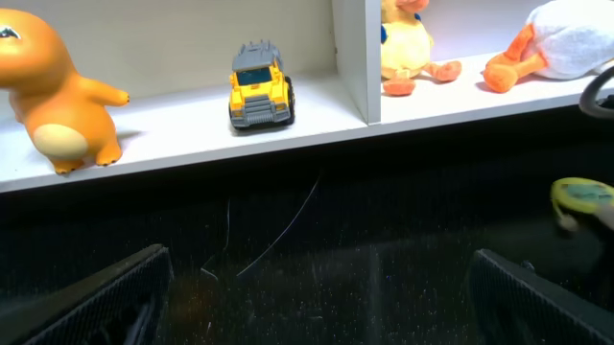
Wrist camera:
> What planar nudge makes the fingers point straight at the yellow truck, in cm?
5.2 cm to the left, then 1.8 cm up.
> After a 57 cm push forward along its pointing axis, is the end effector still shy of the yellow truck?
Nope.
